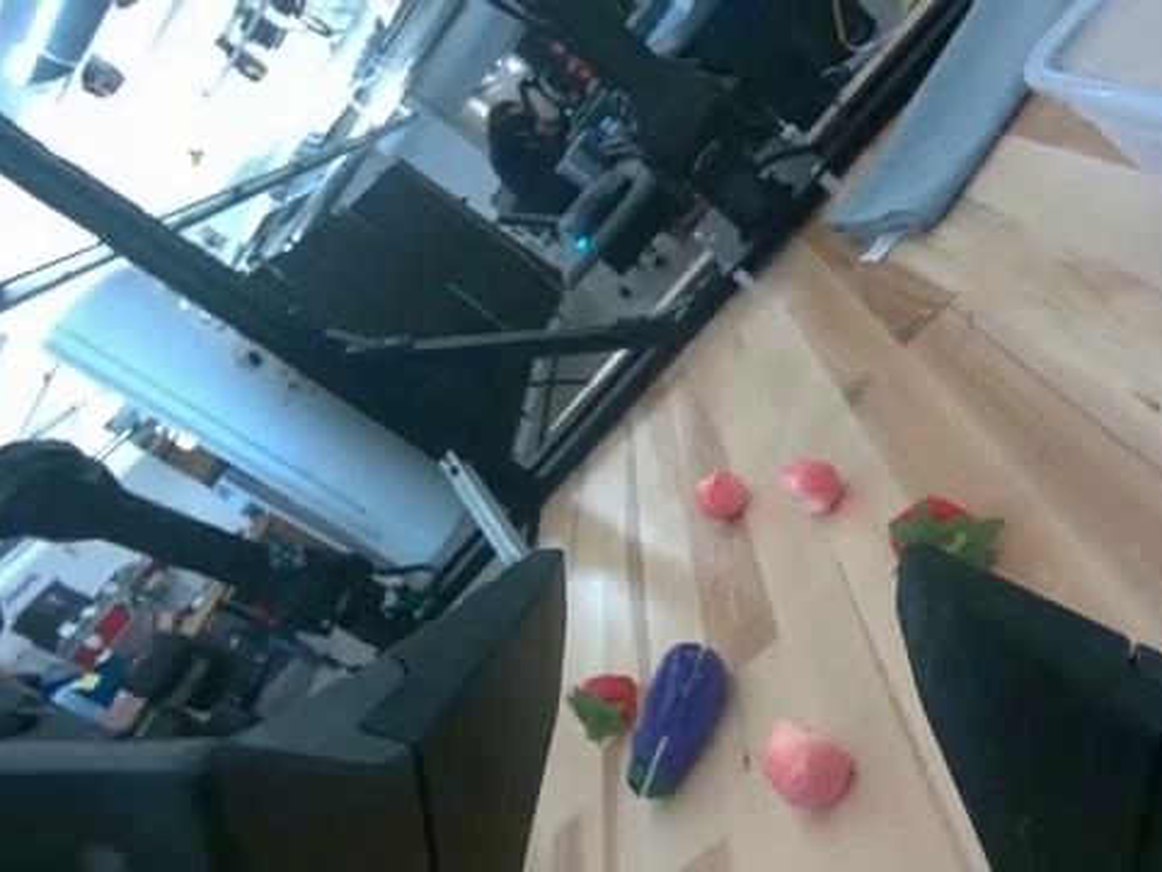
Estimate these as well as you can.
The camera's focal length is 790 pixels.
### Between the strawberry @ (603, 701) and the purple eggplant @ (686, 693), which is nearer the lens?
The purple eggplant

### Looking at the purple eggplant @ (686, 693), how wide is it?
About 3 cm

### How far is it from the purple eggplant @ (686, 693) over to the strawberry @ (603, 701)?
About 8 cm

